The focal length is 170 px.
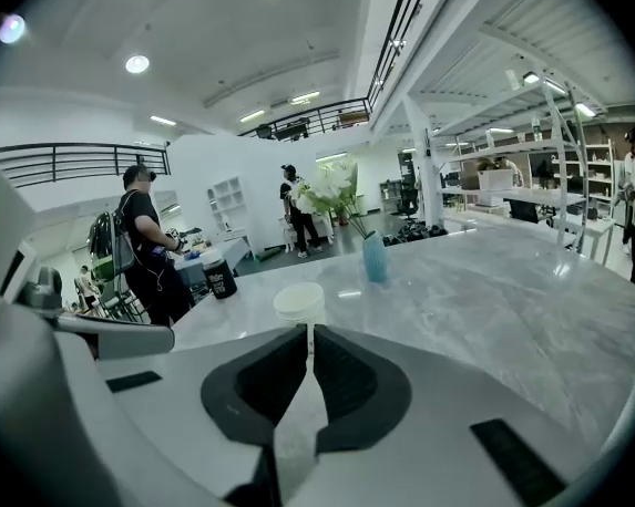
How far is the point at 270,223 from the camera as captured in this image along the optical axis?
11.730 ft

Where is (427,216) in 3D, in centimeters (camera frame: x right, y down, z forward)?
(185.5, -60.6, 251.5)

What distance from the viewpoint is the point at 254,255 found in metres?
3.597

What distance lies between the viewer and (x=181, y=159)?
3094 millimetres

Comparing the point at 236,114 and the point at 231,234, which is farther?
the point at 236,114

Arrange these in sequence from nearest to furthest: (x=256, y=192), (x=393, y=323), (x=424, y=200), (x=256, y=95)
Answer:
(x=393, y=323), (x=424, y=200), (x=256, y=192), (x=256, y=95)

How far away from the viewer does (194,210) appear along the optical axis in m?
3.449

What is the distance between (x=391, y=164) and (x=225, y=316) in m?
5.686

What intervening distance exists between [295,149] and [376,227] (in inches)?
97.99

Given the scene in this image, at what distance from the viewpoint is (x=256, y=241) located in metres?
3.689

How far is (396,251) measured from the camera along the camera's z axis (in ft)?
1.778

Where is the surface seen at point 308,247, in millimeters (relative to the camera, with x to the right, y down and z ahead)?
(-180, -123, 3410)

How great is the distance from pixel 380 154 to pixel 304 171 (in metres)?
2.833

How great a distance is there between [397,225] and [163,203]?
238.62 inches

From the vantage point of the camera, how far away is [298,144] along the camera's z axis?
3.197m

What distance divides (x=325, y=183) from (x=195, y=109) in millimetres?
6860

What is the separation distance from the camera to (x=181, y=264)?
3.945 feet

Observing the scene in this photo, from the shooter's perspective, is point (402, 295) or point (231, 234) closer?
point (402, 295)

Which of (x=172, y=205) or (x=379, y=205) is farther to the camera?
(x=379, y=205)

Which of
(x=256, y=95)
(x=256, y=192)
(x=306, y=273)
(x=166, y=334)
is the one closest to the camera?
(x=166, y=334)

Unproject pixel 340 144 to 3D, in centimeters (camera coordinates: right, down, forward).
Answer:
(66.1, -297.9, 404.8)

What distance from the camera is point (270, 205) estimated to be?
136.42 inches

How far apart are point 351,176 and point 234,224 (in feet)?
12.526
